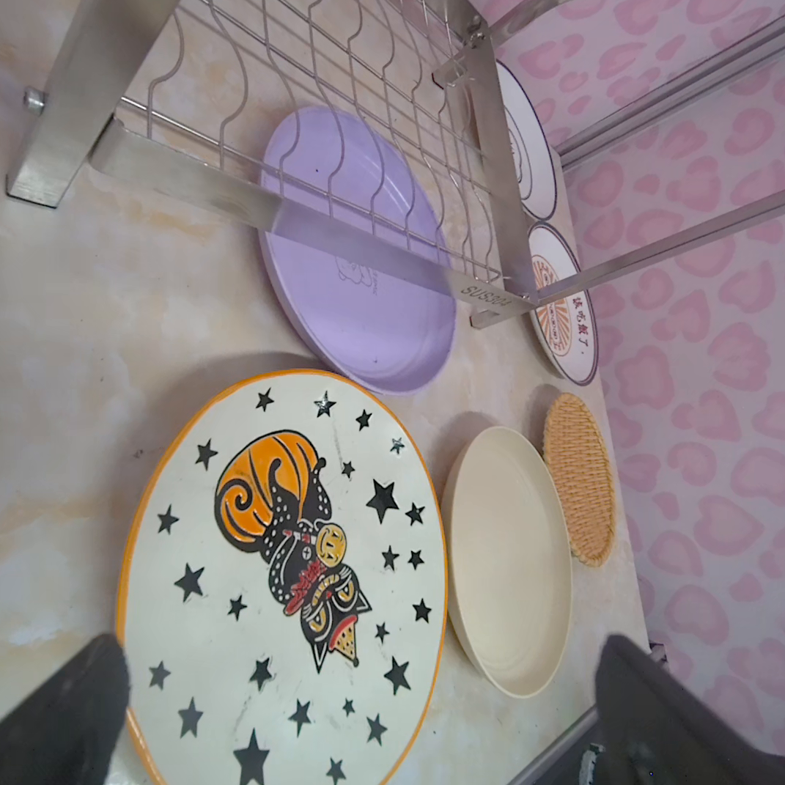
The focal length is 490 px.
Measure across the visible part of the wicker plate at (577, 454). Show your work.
Physical size ≈ 17.8 cm
Opposite edges: (559, 397), (606, 558)
Size in the image = sqrt((606 - 559)^2 + (558 - 397)^2) = 168 px
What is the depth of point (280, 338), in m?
0.308
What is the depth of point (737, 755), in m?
0.064
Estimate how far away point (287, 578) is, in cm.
26.5
